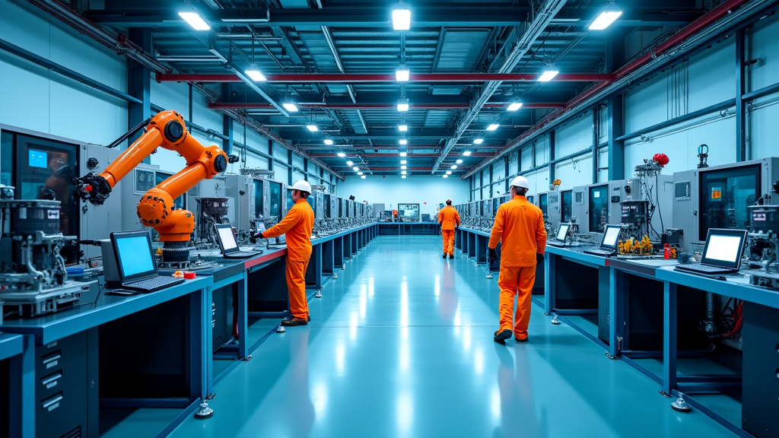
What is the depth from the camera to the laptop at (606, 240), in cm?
330.3
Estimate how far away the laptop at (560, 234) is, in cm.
425.0
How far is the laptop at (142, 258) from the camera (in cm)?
186.1
